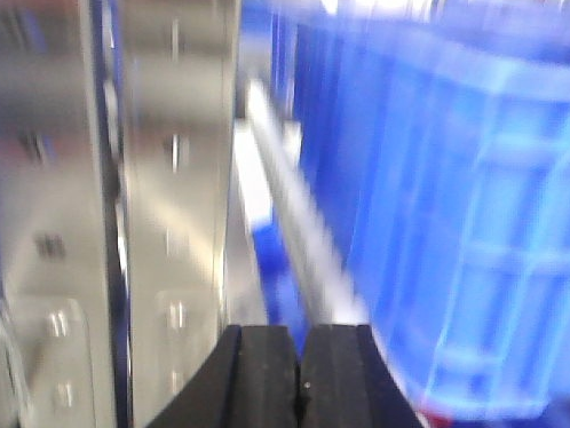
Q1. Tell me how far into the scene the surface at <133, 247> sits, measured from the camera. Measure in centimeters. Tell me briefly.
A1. The camera sees the surface at <133, 247> at a depth of 26.7 centimeters.

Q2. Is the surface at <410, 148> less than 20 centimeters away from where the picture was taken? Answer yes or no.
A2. no

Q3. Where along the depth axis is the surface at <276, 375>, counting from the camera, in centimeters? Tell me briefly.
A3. In camera coordinates, the surface at <276, 375> has a depth of 9.2 centimeters.

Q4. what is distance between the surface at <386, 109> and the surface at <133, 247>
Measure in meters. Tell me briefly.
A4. Measured in 3D, the distance from the surface at <386, 109> to the surface at <133, 247> is 0.154 meters.

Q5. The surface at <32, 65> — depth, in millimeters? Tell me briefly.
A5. Relative to the camera, the surface at <32, 65> sits at a depth of 208 millimeters.

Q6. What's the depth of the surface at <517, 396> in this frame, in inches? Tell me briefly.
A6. Relative to the camera, the surface at <517, 396> sits at a depth of 10.8 inches.

